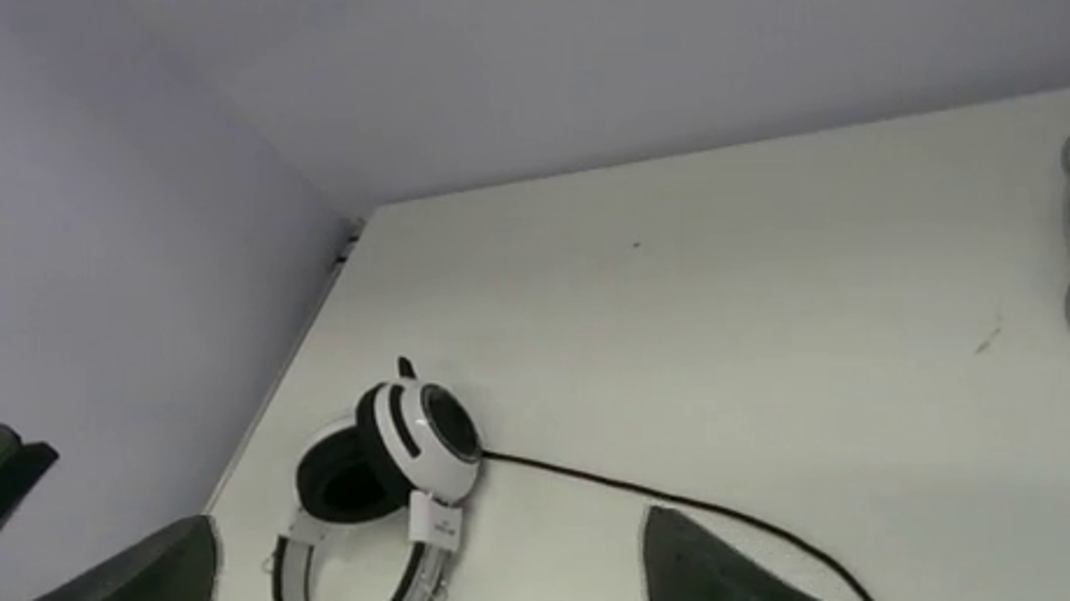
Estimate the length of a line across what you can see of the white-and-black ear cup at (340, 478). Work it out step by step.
Physical size ≈ 7.0 cm
Edges: (315, 447), (373, 519)
Size in pixels = √((373 − 315)² + (519 − 447)²) = 92 px
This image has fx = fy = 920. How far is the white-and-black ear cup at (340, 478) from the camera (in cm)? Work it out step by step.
Depth = focal length × physical size / size in pixels = 920 × 7.0 / 92 = 70.0 cm
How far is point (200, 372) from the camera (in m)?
0.940
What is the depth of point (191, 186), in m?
0.919
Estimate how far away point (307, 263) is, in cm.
101.8
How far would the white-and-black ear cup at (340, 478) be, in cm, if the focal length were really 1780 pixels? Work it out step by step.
Depth = focal length × physical size / size in pixels = 1780 × 7.0 / 92 = 135.4 cm
